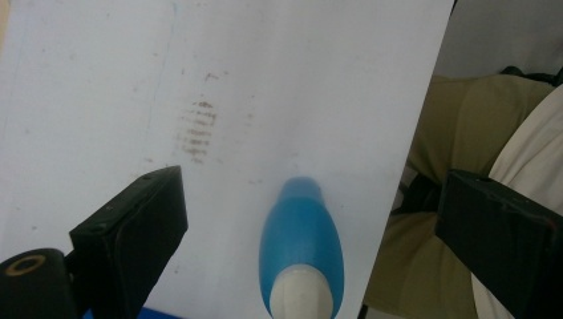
Q1. Calculate the distance from pixel <247, 63> to pixel <307, 178>.
1: 149 millimeters
2: 82 millimeters
3: 45 millimeters
A1. 1

Q2. If you measured from the camera, how much farther would pixel <247, 63> be than pixel <499, 278>?
1: 66 millimeters
2: 164 millimeters
3: 104 millimeters
4: 259 millimeters
A2. 4

Q3. How far is pixel <499, 278> to pixel <59, 214>?
1: 437 millimeters
2: 710 millimeters
A3. 1

Q4. From where the camera stands, is pixel <514, 64> or pixel <59, 214> closer?
1: pixel <514, 64>
2: pixel <59, 214>
A4. 2

Q5. What is the true 3D distance from pixel <49, 134> to pixel <268, 126>?
1: 270 millimeters
2: 180 millimeters
3: 119 millimeters
4: 406 millimeters
A5. 1

Q6. how far away is pixel <49, 134> from the camera in this shot
1: 350 millimeters
2: 777 millimeters
3: 1158 millimeters
4: 522 millimeters
A6. 1

